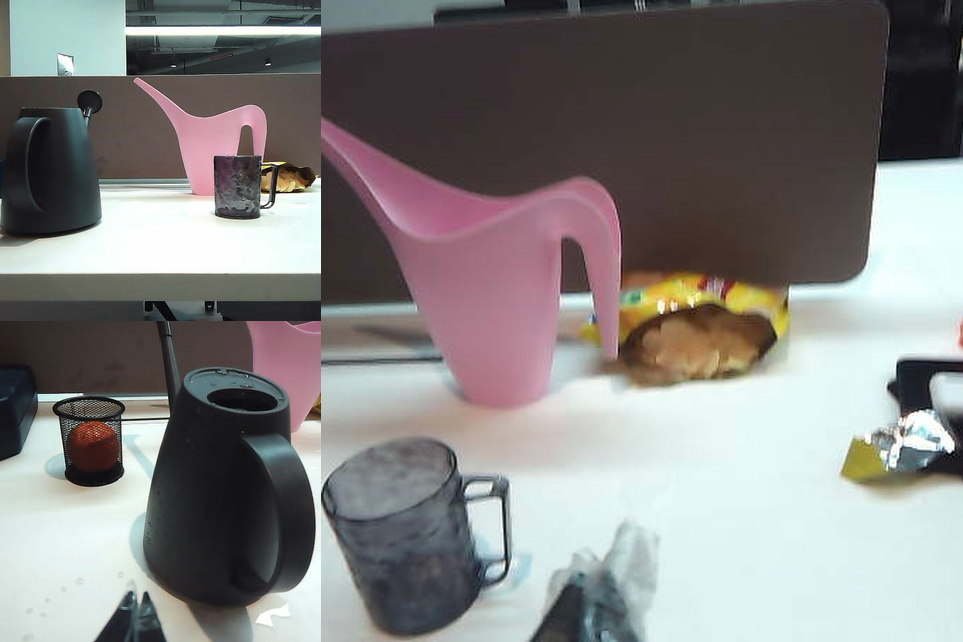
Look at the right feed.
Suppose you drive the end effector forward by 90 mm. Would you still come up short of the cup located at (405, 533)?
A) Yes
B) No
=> A
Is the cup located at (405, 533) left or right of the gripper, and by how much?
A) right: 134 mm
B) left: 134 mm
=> B
